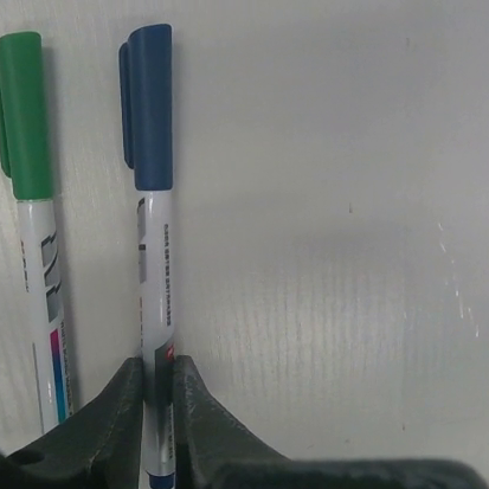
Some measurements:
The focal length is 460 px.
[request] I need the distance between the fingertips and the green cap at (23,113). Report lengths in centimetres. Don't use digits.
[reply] eight centimetres
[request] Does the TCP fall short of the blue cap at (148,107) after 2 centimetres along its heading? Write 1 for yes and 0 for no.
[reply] 1
